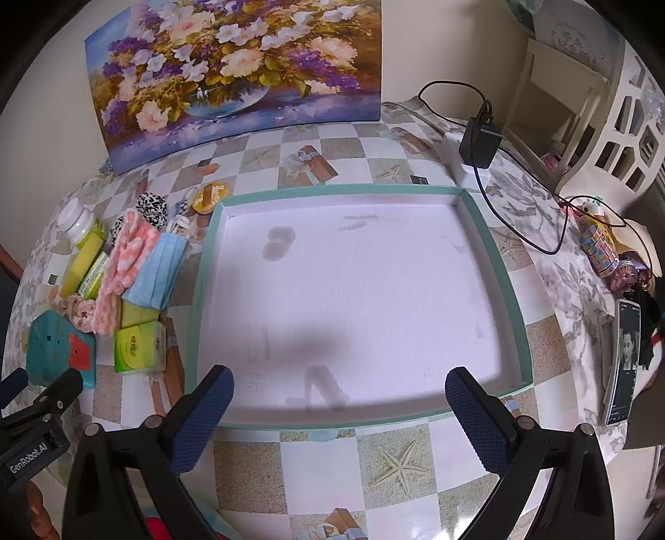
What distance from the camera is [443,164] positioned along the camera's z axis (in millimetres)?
337

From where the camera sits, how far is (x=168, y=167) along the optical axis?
360 mm

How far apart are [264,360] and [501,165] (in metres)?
0.489

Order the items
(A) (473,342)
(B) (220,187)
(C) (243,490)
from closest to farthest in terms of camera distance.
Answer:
(C) (243,490), (A) (473,342), (B) (220,187)

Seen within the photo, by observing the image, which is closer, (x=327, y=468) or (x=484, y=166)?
(x=327, y=468)

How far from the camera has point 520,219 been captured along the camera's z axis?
29.2cm

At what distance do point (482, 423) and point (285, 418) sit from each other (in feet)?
0.528

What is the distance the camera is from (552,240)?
27.8cm

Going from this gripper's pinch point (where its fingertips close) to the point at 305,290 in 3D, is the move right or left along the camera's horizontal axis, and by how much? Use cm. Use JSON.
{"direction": "left", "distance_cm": 3.1}

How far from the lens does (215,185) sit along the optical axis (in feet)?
0.966

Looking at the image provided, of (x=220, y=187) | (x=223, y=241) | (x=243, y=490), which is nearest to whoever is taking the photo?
(x=243, y=490)

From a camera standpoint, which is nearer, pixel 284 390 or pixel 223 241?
pixel 284 390

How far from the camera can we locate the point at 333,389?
199 mm

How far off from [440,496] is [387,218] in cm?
28.8

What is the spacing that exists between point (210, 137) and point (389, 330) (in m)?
0.473

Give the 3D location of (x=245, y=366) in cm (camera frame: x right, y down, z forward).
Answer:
(-8.0, 6.5, 20.7)

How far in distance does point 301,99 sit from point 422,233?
334 mm

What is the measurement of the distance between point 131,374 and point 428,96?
2.345 feet

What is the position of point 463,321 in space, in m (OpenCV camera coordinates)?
(0.121, 0.027, 0.223)

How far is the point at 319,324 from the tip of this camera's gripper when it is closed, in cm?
9.6

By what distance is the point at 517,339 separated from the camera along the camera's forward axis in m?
0.196

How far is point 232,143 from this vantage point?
0.374 m

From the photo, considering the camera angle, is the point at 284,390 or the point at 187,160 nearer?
the point at 284,390

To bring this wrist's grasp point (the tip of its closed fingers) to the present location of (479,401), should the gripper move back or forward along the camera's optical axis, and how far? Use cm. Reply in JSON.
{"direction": "back", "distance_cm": 5.5}

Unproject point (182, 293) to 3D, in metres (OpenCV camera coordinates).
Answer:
(-0.169, 0.000, 0.243)

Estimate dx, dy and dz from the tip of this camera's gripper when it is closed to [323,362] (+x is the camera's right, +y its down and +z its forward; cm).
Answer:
(-1.3, 2.2, 8.0)

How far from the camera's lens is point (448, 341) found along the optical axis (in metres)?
0.215
